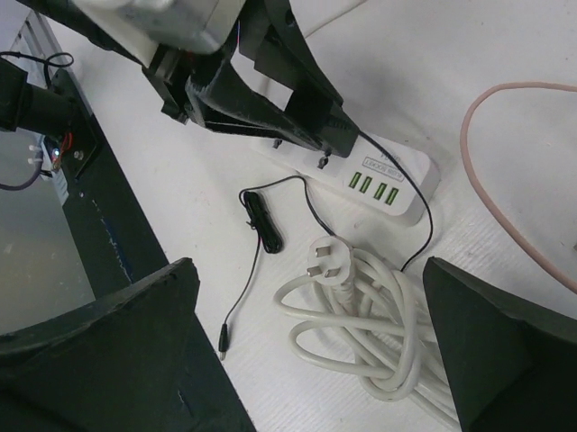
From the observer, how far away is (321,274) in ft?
0.881

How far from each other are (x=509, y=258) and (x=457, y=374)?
16.4 centimetres

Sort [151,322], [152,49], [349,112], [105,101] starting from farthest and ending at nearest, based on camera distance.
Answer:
[105,101] > [349,112] > [152,49] > [151,322]

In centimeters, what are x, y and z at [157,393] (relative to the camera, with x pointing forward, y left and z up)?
(11.3, 3.7, -5.1)

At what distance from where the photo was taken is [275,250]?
34.3 centimetres

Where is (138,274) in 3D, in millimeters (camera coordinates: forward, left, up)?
(455, 170, -67)

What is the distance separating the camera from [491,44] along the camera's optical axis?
272 millimetres

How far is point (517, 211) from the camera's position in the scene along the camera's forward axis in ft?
0.810

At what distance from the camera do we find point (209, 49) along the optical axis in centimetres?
16.5

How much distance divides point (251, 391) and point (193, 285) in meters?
0.235

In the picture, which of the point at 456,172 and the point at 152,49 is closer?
the point at 152,49

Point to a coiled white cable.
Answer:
[366,315]

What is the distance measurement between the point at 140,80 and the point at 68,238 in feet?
0.773

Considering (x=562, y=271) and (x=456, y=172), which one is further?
(x=456, y=172)

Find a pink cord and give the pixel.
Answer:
(509,226)

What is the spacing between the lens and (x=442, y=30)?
0.295 m

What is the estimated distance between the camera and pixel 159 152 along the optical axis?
0.466m

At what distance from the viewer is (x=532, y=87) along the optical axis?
253 mm

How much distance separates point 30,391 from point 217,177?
350 mm
